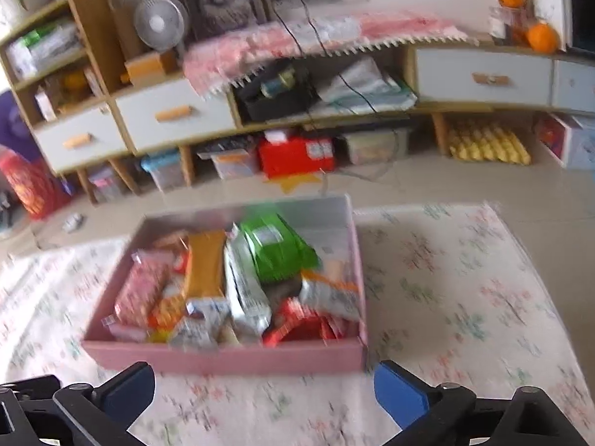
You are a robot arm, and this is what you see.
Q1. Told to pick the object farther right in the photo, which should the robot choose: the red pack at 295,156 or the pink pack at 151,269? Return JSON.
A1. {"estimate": "the red pack"}

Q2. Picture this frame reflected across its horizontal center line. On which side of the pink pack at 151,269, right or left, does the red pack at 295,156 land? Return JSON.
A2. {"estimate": "right"}

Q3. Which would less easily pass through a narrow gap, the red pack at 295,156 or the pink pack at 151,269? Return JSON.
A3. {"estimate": "the red pack"}

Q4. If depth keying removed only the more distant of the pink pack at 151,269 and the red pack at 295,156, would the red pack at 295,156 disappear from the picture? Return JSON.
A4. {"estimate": "yes"}

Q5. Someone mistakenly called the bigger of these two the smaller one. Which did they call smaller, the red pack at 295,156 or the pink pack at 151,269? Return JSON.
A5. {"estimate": "the red pack"}

